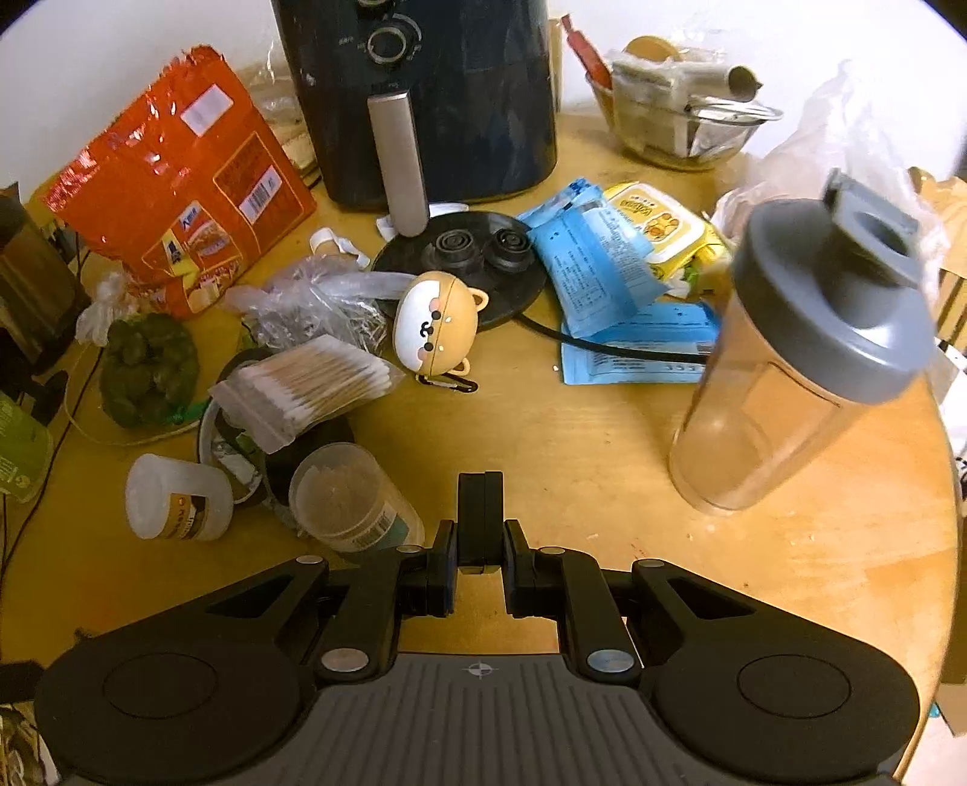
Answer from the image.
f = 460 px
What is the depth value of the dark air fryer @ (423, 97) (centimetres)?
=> 30.5 cm or so.
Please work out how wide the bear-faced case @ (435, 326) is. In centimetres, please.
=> Close to 5.3 cm.
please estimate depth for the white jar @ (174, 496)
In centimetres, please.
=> It's 22.1 cm away.
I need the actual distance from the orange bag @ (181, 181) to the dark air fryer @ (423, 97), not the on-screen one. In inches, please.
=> Around 8.5 in.
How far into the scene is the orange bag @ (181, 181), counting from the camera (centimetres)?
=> That's 28.2 cm.
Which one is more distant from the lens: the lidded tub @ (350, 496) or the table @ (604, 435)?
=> The table, by depth.
